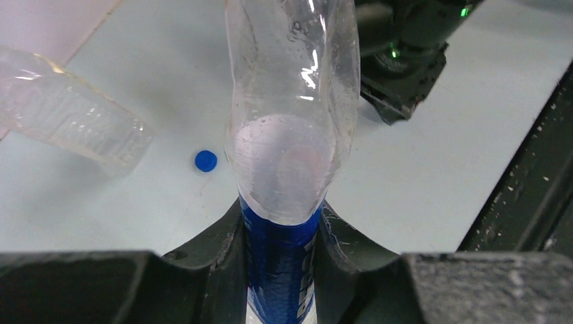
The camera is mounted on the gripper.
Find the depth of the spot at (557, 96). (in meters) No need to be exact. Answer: 0.35 m from the camera.
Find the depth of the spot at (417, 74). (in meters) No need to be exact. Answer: 0.27 m from the camera.
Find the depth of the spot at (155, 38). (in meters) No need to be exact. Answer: 0.51 m from the camera.
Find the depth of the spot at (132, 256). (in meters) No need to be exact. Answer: 0.03 m from the camera.
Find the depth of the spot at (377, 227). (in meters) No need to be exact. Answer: 0.35 m from the camera.
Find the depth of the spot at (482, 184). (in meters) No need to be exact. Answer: 0.34 m from the camera.
